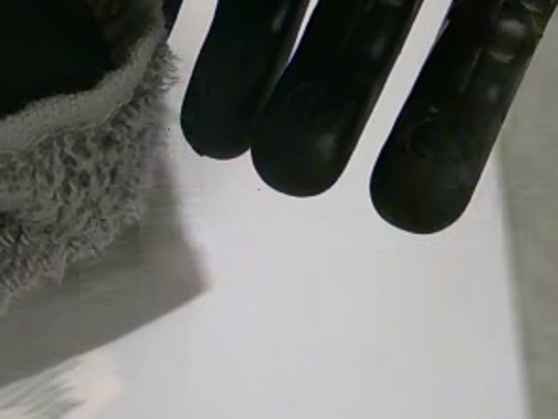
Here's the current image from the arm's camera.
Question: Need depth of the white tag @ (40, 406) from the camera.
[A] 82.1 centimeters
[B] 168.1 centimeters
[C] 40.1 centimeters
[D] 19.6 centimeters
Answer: D

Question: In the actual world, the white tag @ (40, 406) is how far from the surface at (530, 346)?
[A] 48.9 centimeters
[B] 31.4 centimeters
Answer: A

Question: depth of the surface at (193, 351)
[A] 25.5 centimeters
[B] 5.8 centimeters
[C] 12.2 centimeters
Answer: A

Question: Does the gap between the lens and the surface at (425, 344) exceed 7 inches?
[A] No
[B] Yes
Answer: B

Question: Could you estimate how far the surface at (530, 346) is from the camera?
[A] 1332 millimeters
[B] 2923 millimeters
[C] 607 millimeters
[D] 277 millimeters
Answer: C

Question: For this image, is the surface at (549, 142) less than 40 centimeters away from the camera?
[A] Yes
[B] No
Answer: B

